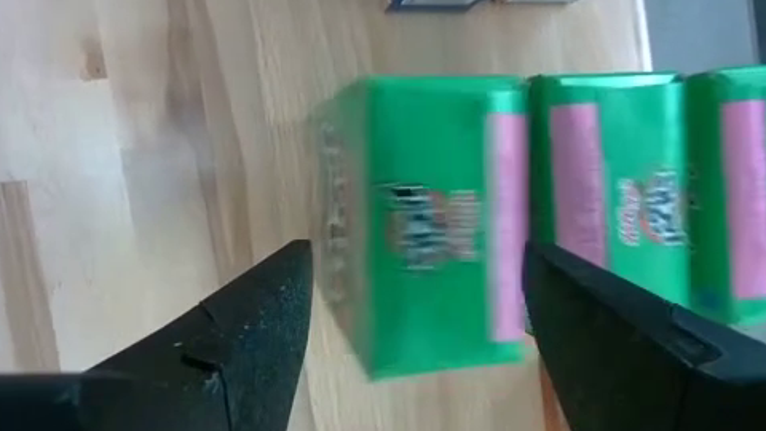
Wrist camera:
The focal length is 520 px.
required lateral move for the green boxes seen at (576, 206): Right
